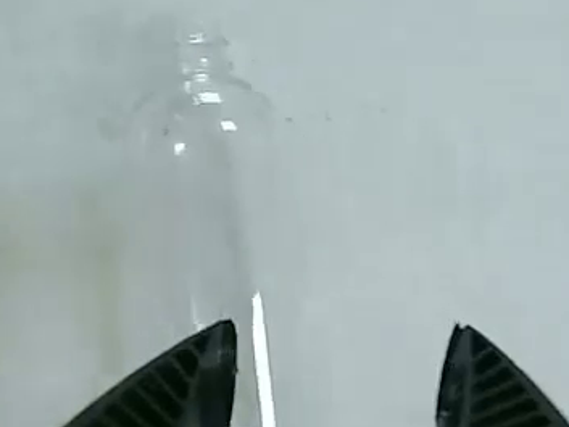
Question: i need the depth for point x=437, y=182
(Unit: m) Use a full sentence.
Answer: The camera sees point x=437, y=182 at a depth of 0.228 m.

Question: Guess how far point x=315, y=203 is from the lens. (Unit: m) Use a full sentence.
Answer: The depth at point x=315, y=203 is 0.214 m.

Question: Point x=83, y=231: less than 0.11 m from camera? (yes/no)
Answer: no

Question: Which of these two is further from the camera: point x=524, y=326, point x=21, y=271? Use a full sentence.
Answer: Of the two, point x=524, y=326 and point x=21, y=271, the farther is point x=524, y=326.

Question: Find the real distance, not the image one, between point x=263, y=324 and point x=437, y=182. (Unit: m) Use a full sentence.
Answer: The distance of point x=263, y=324 from point x=437, y=182 is about 0.071 m.

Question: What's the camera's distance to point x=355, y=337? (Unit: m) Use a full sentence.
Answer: In this image, the depth of point x=355, y=337 is roughly 0.215 m.

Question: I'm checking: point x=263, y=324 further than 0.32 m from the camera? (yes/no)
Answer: no

